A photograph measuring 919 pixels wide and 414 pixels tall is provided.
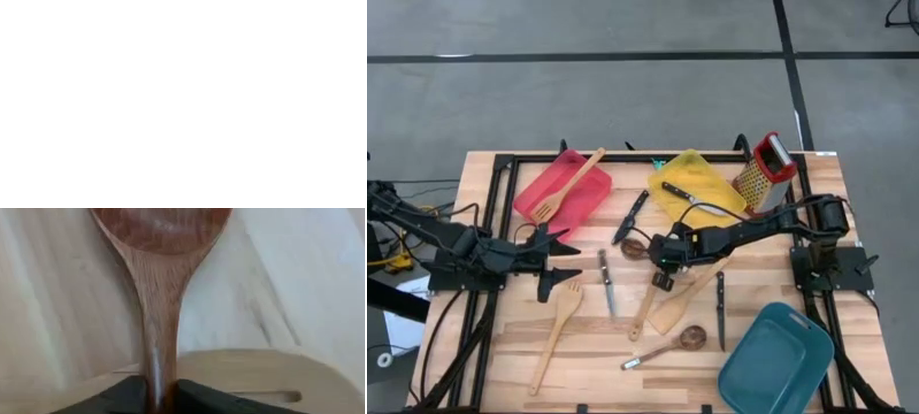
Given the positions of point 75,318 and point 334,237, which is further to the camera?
point 334,237

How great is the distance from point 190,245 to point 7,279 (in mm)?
70

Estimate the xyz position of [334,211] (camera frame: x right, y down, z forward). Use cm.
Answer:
(6.1, -4.0, 14.8)

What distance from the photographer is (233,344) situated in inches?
5.04

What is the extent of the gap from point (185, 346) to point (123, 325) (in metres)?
0.02

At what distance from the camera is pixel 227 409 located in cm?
6.6

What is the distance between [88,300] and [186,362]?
1.69 inches

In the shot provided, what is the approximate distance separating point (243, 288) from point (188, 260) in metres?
0.03

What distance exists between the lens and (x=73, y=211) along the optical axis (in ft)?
0.42

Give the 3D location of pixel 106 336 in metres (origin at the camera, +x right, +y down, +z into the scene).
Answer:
(-0.028, 0.010, 0.119)

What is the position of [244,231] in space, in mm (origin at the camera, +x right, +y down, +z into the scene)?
(24, -31, 139)

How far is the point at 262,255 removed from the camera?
0.14 m

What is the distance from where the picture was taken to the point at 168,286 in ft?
0.39

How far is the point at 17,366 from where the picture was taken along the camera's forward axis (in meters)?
0.11

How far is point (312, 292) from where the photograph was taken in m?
0.14

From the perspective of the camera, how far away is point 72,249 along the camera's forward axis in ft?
0.41

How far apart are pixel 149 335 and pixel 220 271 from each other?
0.04m

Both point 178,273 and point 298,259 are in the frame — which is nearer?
point 178,273

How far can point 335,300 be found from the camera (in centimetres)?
13.9

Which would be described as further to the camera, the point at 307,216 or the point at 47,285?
the point at 307,216

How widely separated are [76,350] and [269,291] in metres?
0.08
